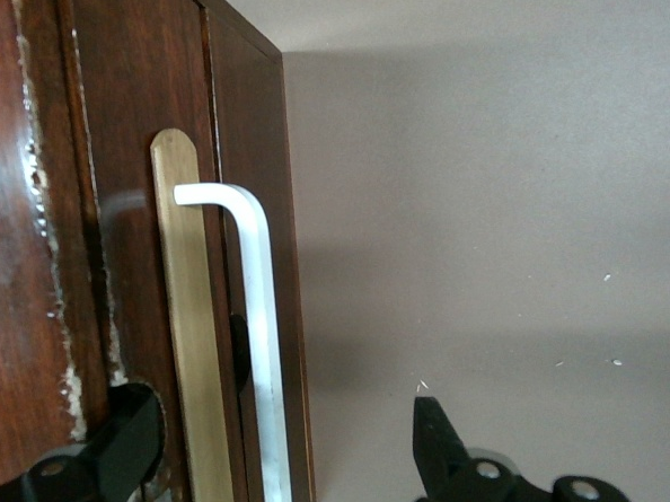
Up or down from the gripper's aim in the wrist cam: how far to the white handle at (264, 351)?
=> Target offset 1.1 inches up.
how far left-right is the white handle at (264, 351) relative to the hand
=> My estimate is 0.3 inches left.
